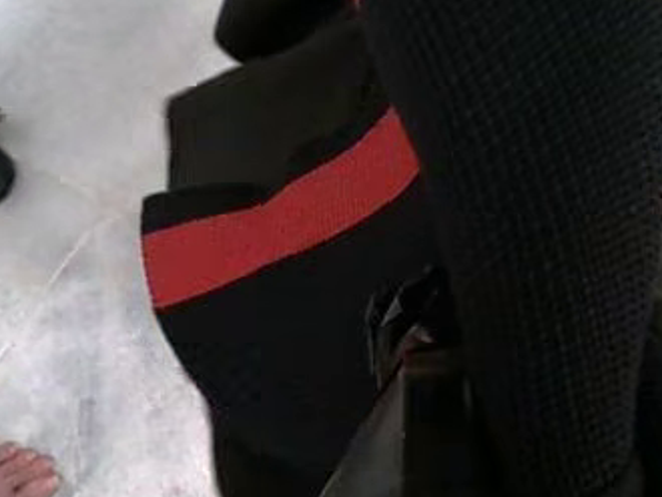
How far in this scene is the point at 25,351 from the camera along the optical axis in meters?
0.796

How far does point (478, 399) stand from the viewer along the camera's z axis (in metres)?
0.061

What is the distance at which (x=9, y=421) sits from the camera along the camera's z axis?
0.795m

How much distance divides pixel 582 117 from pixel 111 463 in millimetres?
830

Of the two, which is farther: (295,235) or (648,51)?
(295,235)

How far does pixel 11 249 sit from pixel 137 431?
0.703 feet

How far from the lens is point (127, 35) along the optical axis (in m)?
0.809

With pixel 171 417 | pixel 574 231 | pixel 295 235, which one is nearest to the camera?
pixel 574 231

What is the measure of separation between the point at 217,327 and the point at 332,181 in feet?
0.103

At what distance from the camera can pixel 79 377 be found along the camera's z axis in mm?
807

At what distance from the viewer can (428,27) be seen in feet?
0.186

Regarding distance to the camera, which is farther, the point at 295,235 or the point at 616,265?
the point at 295,235

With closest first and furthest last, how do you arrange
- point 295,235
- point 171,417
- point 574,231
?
point 574,231 < point 295,235 < point 171,417

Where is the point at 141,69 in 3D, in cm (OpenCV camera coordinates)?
(-18.2, -17.3, 81.1)

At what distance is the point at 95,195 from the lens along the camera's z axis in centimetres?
80.4

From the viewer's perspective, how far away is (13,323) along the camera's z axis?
792 mm

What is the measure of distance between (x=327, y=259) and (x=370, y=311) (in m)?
0.016

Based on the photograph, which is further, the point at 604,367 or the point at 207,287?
the point at 207,287

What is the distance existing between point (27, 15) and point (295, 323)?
2.470 feet

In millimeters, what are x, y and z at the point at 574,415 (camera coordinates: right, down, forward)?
(17, 12, 56)

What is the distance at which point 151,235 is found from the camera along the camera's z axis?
0.486 feet

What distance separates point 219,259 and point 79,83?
0.718 m

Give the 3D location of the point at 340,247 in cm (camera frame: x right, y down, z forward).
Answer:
(0.1, 0.0, 12.3)
